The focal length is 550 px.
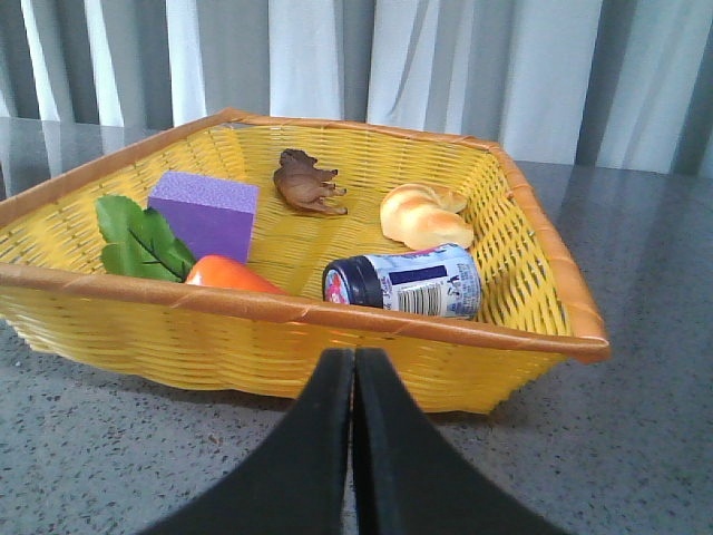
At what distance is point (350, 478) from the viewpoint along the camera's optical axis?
194 millimetres

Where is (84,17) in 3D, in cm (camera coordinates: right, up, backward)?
(-35.3, 31.1, -72.6)

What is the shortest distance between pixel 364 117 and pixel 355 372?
685mm

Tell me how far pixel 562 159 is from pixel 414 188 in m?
0.367

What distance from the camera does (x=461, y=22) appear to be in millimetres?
678

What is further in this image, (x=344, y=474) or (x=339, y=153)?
(x=339, y=153)

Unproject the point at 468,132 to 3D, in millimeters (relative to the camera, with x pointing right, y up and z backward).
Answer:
(156, 165, -741)

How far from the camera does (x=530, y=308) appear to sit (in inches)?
11.35

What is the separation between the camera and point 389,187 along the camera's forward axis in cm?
55.7

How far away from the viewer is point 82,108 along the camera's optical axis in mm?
794

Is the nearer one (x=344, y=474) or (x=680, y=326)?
(x=344, y=474)

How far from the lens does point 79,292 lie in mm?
215

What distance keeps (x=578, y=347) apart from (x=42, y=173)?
1.831 ft

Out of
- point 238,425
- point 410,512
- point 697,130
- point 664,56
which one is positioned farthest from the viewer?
point 697,130

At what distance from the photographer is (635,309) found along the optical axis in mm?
394

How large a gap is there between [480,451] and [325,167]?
359 millimetres

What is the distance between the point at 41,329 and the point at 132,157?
177 millimetres

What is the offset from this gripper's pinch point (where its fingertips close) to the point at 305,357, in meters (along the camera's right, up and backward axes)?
(-0.023, -0.012, -0.121)

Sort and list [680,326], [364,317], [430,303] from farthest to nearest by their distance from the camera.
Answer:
1. [680,326]
2. [430,303]
3. [364,317]

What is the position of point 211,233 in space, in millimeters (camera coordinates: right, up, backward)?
(-85, 13, -331)

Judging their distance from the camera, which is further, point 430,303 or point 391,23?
point 391,23

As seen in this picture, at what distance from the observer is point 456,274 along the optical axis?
310 mm

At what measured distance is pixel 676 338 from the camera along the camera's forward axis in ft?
1.191

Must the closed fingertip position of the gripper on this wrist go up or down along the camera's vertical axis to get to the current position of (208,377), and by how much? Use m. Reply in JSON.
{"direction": "down", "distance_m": 0.026}

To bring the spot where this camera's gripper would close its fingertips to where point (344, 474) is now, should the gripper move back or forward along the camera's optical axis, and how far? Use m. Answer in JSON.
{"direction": "back", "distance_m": 0.035}

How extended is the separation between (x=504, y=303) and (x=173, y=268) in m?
0.192

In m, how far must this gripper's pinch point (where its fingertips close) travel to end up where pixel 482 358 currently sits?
0.121
